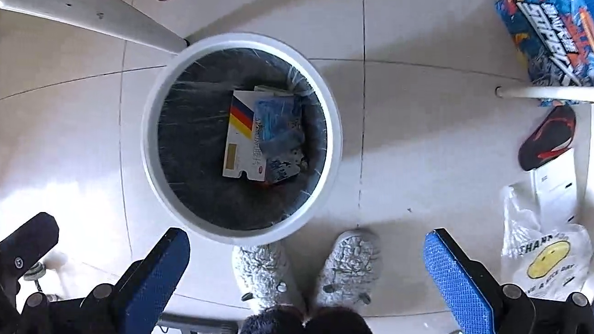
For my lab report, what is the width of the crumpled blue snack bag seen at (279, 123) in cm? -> Approx. 6.6 centimeters
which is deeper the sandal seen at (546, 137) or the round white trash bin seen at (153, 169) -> The sandal
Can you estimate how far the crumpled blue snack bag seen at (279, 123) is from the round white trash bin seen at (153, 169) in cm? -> Approx. 20.1 centimeters
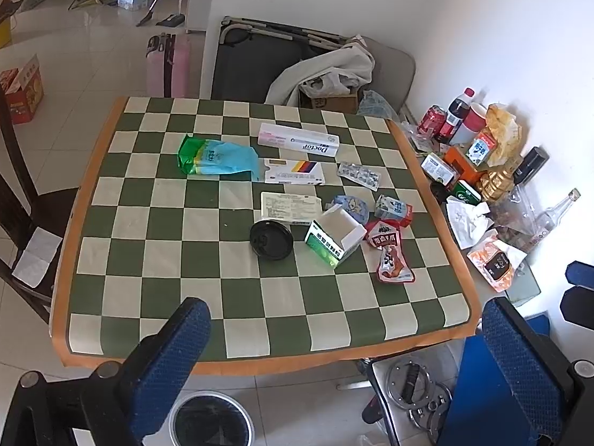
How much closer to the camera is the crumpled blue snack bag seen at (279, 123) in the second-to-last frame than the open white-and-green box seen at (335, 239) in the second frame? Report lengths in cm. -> 17.5 centimeters
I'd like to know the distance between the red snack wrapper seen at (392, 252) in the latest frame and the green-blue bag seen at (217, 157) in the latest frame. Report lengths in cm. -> Approx. 44.5 centimeters
